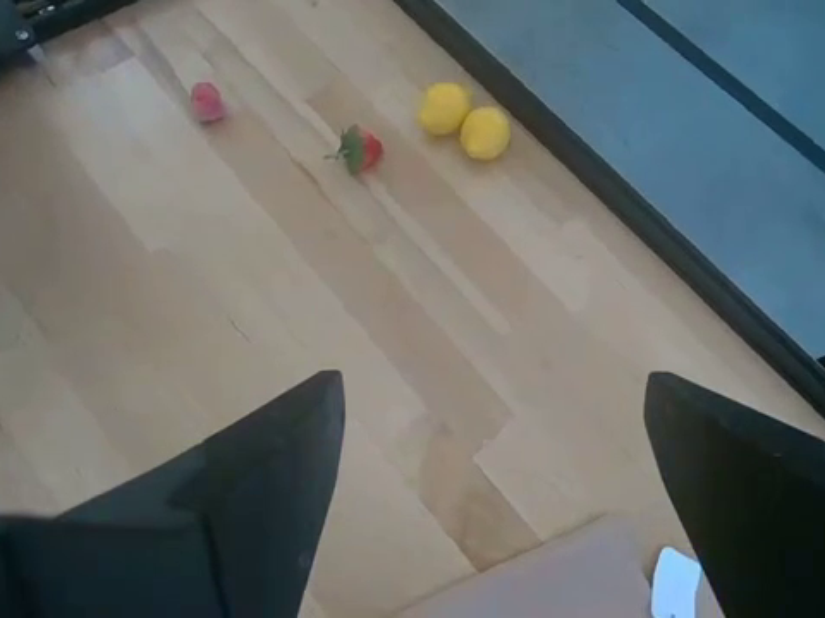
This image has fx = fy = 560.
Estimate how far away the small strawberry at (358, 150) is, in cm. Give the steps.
True size ≈ 3.9 cm
Edge pixels: (341, 134), (375, 166)
Size in the image = √((375 − 341)² + (166 − 134)²) = 47 px
Depth = focal length × true size / size in the image = 560 × 3.9 / 47 = 46.5 cm
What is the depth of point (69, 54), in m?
0.516
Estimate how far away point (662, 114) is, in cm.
172.8
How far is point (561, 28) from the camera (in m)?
1.846
